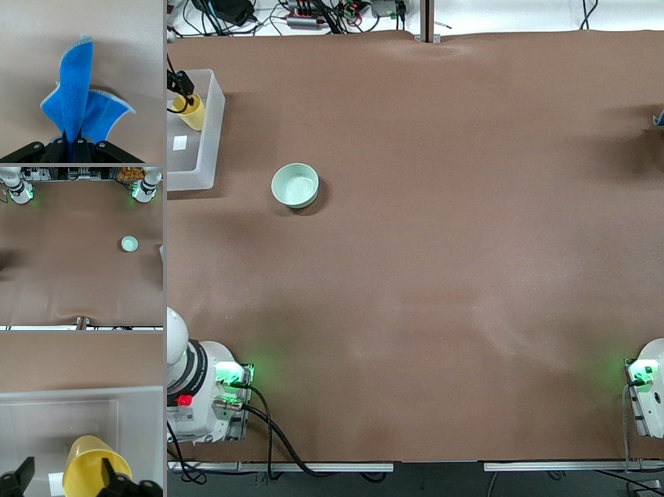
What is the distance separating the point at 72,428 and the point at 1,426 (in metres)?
0.116

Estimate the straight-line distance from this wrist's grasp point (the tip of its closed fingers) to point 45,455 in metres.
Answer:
0.074

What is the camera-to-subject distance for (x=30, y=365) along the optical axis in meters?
0.198

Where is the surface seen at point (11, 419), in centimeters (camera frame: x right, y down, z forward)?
(-11.2, 0.6, 20.8)

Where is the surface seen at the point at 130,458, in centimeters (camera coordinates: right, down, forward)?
(8.7, 7.7, 23.4)

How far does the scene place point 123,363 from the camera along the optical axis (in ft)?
0.683

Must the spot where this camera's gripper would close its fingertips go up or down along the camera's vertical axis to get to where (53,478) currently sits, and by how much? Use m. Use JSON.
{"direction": "down", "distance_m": 0.047}

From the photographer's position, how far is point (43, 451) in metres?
0.220

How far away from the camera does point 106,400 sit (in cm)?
21.5

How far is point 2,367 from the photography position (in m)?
0.195

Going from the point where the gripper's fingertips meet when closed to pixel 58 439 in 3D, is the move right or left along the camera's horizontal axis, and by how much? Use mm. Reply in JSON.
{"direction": "left", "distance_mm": 21}

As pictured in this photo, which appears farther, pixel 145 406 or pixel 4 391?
pixel 145 406

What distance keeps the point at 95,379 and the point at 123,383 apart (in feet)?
0.151

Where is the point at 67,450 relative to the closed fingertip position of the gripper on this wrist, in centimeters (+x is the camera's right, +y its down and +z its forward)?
(-0.7, -0.4, 6.0)

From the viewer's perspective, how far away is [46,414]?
0.692ft

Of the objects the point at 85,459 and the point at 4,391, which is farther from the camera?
the point at 85,459

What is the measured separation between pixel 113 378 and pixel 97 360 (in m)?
0.038

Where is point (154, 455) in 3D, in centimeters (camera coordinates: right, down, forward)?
(12.9, 7.1, 23.6)

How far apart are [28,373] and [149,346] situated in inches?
7.53

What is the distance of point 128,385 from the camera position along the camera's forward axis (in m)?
0.214

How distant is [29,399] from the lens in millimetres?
205

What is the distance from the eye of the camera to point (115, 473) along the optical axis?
0.121 m

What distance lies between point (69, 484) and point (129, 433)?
13.1 cm

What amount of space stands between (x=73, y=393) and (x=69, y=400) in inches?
0.51
